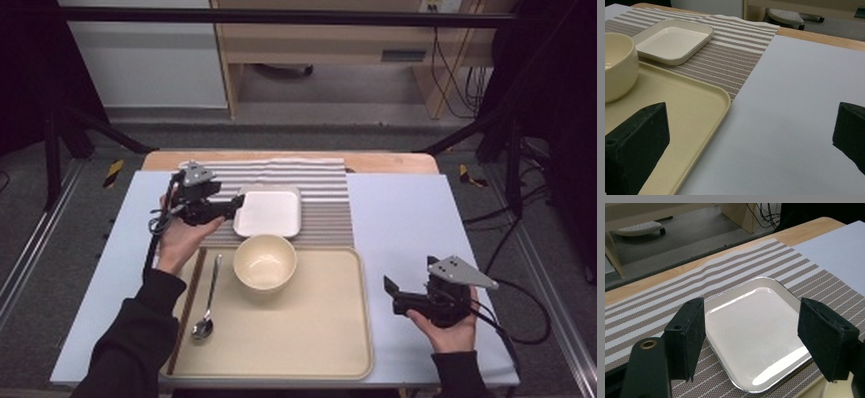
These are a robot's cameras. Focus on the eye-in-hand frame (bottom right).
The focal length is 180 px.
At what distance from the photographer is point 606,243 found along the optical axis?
1.180 meters

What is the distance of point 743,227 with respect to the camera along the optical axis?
1.714 metres

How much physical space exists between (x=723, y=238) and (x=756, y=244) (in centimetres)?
125.6

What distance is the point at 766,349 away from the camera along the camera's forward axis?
0.237 m

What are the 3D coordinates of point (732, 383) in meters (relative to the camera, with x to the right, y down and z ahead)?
(-0.003, 0.098, 0.209)

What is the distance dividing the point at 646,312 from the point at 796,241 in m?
0.380

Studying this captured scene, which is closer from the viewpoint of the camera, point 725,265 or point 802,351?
point 802,351

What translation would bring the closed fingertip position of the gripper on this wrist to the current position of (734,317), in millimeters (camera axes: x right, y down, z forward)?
(-9, 18, 160)

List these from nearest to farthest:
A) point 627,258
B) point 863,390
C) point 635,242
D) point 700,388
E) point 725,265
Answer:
1. point 863,390
2. point 700,388
3. point 725,265
4. point 627,258
5. point 635,242

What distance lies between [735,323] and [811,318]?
0.182 metres

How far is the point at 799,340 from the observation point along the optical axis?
0.800 ft

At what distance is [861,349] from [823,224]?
54.9cm

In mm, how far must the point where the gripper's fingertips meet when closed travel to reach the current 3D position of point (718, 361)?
137

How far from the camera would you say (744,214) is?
1612 millimetres

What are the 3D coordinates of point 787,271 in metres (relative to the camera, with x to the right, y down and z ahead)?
(0.102, -0.057, 0.346)

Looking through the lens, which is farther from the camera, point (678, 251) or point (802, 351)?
point (678, 251)

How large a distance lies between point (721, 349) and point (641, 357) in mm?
183

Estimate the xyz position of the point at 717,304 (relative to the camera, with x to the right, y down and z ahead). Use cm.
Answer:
(-2.8, 0.7, 28.4)

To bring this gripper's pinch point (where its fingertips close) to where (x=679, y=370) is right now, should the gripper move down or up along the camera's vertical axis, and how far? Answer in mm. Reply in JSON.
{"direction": "down", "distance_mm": 21}

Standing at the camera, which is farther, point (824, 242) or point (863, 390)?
point (824, 242)

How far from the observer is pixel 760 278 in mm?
308

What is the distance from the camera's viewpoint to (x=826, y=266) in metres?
0.357

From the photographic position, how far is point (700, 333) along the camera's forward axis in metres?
0.089

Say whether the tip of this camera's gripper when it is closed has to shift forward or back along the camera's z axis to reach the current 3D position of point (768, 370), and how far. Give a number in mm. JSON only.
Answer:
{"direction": "forward", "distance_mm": 103}

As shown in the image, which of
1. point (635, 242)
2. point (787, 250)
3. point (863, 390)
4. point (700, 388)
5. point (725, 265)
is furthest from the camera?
point (635, 242)

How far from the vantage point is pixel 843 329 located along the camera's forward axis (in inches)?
2.77

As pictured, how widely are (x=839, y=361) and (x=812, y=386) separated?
15.5 cm
